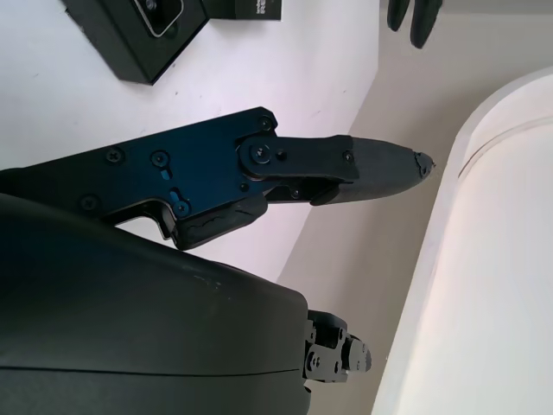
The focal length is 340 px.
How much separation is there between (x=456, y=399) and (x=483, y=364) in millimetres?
85

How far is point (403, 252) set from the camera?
79.7 centimetres

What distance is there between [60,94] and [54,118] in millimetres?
17

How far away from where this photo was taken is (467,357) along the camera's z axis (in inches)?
25.94

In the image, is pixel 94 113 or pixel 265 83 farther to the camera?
pixel 265 83

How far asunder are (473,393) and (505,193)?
45.3 centimetres

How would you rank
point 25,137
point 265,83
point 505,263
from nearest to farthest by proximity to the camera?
point 25,137 → point 265,83 → point 505,263

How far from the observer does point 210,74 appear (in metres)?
0.362

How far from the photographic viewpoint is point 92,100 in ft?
0.835

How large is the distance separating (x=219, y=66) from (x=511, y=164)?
30.75 inches

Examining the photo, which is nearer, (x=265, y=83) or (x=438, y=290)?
(x=265, y=83)

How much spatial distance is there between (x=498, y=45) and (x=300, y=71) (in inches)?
28.69

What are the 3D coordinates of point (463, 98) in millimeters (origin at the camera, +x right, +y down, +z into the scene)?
(483, -294, 906)

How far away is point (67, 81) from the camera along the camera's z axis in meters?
0.234

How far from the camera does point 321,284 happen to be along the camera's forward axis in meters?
0.817

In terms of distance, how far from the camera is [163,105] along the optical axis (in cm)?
31.9

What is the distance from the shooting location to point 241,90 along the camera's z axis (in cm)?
42.4

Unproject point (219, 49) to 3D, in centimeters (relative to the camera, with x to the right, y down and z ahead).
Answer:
(-7.0, -17.1, 36.4)

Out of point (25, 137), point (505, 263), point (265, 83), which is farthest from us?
point (505, 263)

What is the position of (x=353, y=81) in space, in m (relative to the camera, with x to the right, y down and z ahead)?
(0.174, -0.315, 0.843)

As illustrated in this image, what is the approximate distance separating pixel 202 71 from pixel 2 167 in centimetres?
20.2

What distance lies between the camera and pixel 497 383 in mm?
621

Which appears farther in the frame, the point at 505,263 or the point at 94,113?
the point at 505,263
